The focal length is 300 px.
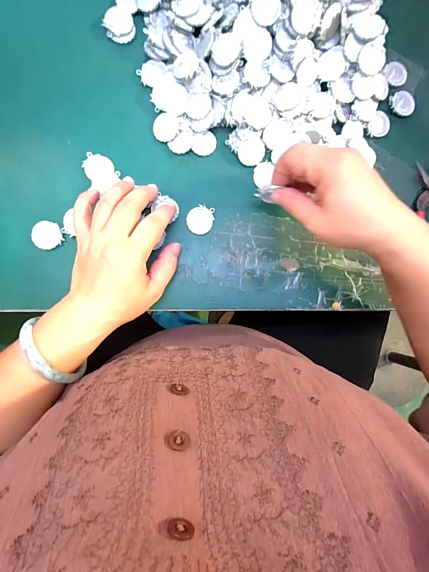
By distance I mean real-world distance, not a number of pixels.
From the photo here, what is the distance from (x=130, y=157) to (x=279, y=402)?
0.885 feet

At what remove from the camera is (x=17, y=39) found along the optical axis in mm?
310

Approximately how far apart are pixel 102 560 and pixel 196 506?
0.049m

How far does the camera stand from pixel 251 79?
0.962ft

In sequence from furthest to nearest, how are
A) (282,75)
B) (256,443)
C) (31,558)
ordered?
(282,75)
(256,443)
(31,558)

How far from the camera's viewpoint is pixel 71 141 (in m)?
0.300

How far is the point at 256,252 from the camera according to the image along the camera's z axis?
12.29 inches

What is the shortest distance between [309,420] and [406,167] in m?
0.299

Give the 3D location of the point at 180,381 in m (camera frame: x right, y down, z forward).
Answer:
(-0.024, 0.068, 0.213)

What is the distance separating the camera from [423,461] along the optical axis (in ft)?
0.589

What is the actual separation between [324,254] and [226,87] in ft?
0.641

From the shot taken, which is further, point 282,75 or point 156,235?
point 282,75

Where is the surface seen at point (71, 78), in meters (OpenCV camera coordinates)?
(-0.151, -0.218, 0.311)

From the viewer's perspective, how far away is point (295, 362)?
24.5cm

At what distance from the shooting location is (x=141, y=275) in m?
0.258

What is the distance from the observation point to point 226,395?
20.6 centimetres

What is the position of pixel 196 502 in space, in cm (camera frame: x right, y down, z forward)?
(-0.9, 11.3, 15.4)

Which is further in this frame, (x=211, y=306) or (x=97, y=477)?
(x=211, y=306)

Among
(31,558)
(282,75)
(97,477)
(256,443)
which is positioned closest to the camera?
(31,558)

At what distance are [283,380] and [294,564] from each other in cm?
10.1

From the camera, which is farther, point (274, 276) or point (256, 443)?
point (274, 276)

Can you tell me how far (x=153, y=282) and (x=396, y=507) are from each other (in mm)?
226

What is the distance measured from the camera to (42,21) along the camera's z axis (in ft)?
1.031
